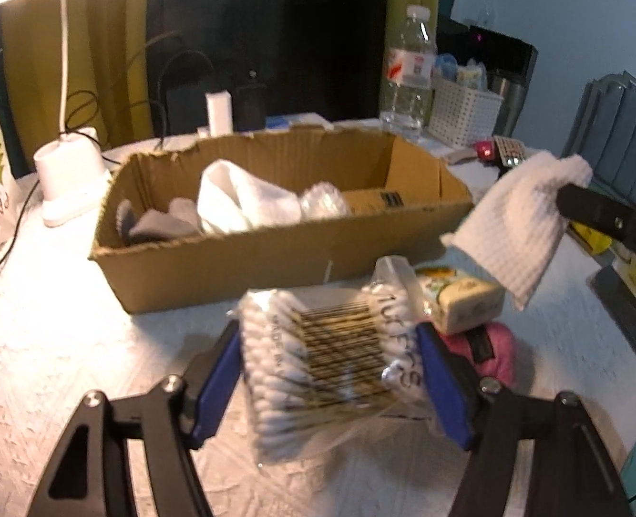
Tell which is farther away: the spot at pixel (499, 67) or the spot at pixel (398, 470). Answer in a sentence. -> Comparing the spot at pixel (499, 67) with the spot at pixel (398, 470), the object at greater depth is the spot at pixel (499, 67).
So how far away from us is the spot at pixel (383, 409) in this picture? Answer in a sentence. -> The camera sees the spot at pixel (383, 409) at a depth of 95 mm.
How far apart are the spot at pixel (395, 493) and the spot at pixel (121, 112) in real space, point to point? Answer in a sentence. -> The spot at pixel (395, 493) and the spot at pixel (121, 112) sit about 647 mm from each other.
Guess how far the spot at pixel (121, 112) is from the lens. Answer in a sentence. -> Relative to the camera, the spot at pixel (121, 112) sits at a depth of 410 mm.
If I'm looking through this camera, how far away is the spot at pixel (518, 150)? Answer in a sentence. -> In camera coordinates, the spot at pixel (518, 150) has a depth of 392 mm.
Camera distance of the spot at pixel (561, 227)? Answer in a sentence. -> Judging by eye, the spot at pixel (561, 227) is 112 mm from the camera.
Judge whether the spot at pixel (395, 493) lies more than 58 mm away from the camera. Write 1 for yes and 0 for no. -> 1
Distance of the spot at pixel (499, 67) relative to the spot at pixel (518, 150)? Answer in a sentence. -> Taking depth into account, the spot at pixel (518, 150) and the spot at pixel (499, 67) are 1447 mm apart.
